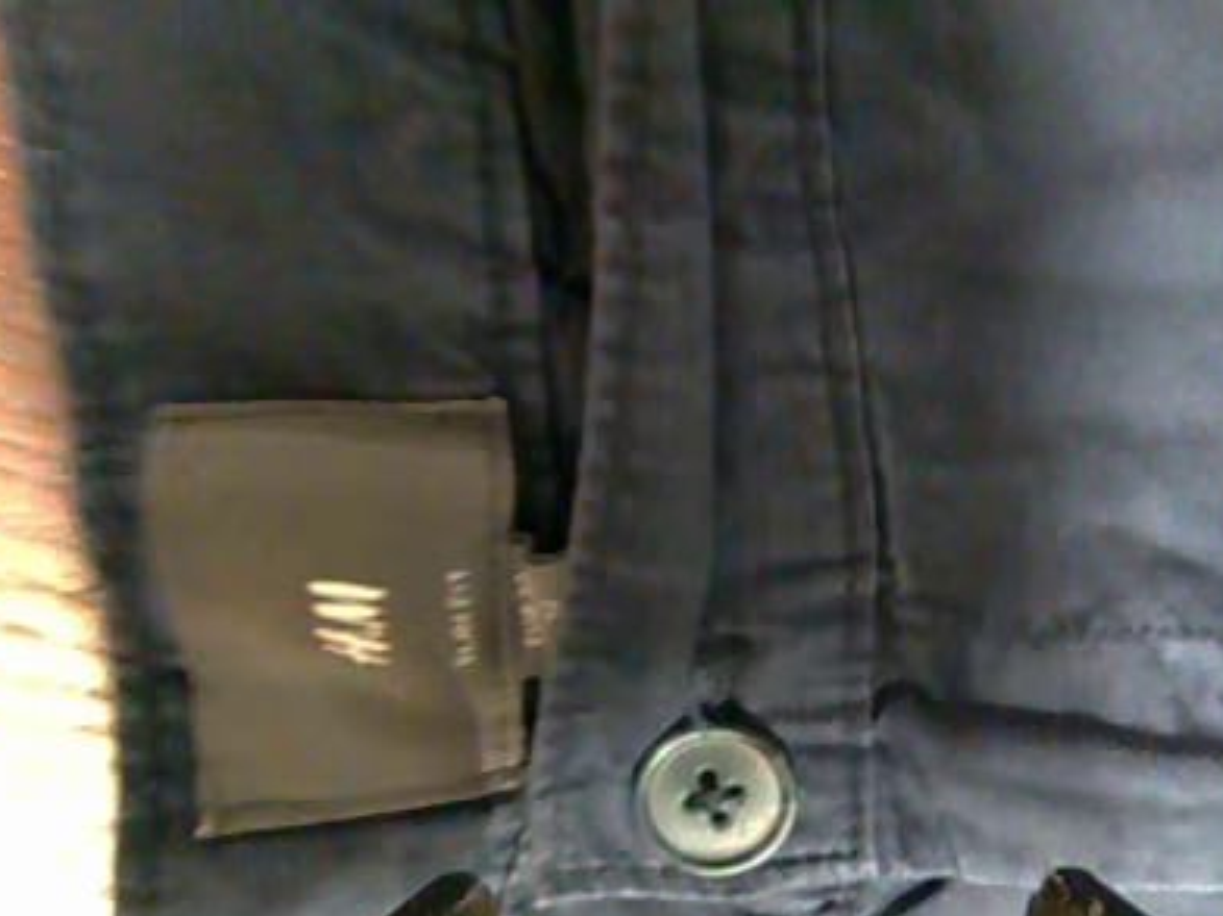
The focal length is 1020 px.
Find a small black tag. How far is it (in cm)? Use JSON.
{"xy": [329, 504], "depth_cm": 9.6}
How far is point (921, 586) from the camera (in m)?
0.118
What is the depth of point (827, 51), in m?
0.104
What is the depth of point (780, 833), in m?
0.118
